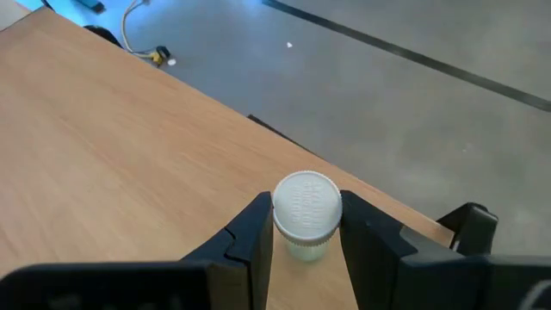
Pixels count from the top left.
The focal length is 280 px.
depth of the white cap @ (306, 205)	0.10 metres
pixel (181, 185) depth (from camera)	0.17 metres
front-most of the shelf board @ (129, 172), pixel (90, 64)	The shelf board @ (129, 172)
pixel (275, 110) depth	1.45 metres
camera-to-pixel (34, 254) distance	0.16 metres
